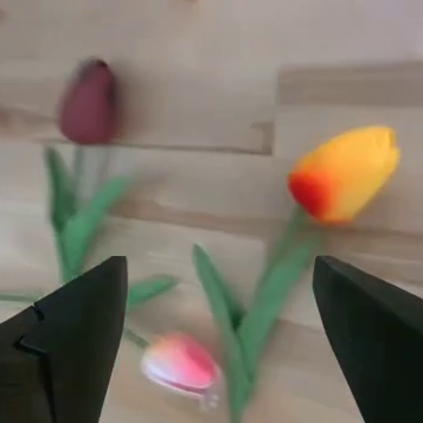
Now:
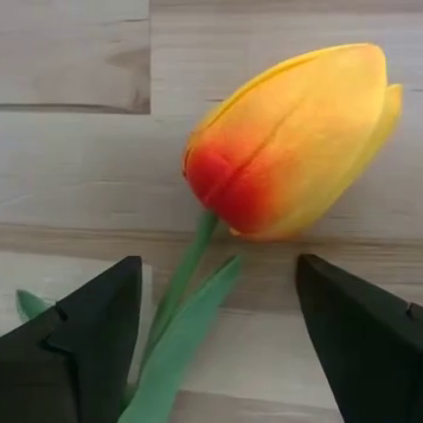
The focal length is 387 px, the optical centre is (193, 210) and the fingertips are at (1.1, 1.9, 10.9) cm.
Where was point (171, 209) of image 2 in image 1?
[279, 207]
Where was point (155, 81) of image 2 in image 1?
[276, 139]
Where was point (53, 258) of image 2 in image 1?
[213, 232]
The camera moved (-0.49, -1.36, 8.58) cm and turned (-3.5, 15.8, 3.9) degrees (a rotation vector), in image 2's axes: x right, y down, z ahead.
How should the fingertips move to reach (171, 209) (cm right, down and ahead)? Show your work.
Match in image 1: (279, 207)
Lens distortion: small
Without the rotation = (279, 207) rotated by (3.5, -15.8, -3.9) degrees = (170, 181)
Shift in y = 181 - 209 = -28 px
Pixels from centre = 181 - 210 = -29 px
Depth = (focal length * move down - pixels from centre * move ahead) / shift = (387 * (-1.36) - (-29) * 8.58) / (-28) = (-526.32 - (-248.82)) / (-28) = -277.5 / (-28) = 9.9 cm
Right of the camera = (x - centre x) * depth / focal length = (171 - 193) * 9.9 / 387 = -0.6 cm
Down from the camera = (y - centre y) * depth / focal length = (209 - 210) * 9.9 / 387 = 0.0 cm
Offset = (right, down, depth) - fingertips = (-0.6, 0.0, 9.9) - (1.1, 1.9, 10.9) = (-1.7, -1.9, -1.0) cm
Between the fingers? no
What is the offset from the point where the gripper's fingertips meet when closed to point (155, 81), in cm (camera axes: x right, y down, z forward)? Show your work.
Match in image 1: (276, 139)
Lens distortion: small
Without the rotation = (276, 139) rotated by (3.5, -15.8, -3.9) degrees = (163, 114)
Shift in y = 114 - 81 = 33 px
Pixels from centre = 114 - 210 = -96 px
Depth = (focal length * move down - pixels from centre * move ahead) / shift = (387 * (-1.36) - (-96) * 8.58) / 33 = (-526.32 - (-823.68)) / 33 = 297.36 / 33 = 9.0 cm
Right of the camera = (x - centre x) * depth / focal length = (155 - 193) * 9.0 / 387 = -0.9 cm
Down from the camera = (y - centre y) * depth / focal length = (81 - 210) * 9.0 / 387 = -3.0 cm
Offset = (right, down, depth) - fingertips = (-0.9, -3.0, 9.0) - (1.1, 1.9, 10.9) = (-2.0, -4.9, -1.9) cm
Between the fingers? no
